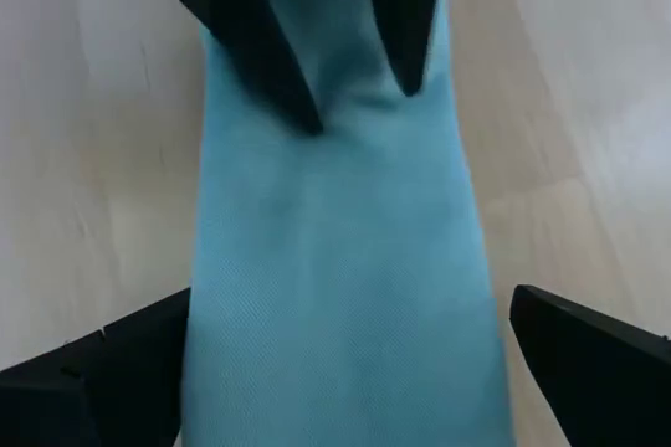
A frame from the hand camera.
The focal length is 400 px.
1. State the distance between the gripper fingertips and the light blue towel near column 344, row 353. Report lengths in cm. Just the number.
1.5
